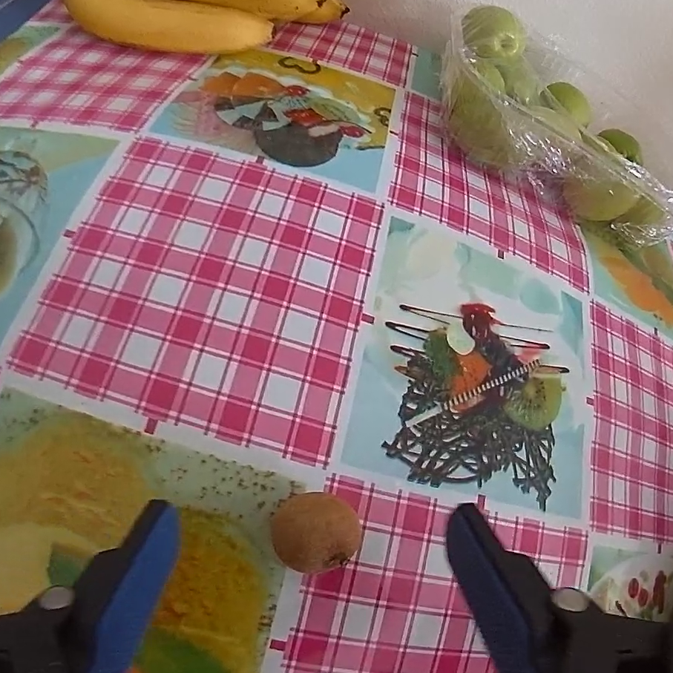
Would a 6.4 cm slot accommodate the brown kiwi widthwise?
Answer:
yes
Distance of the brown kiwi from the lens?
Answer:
about 12 cm
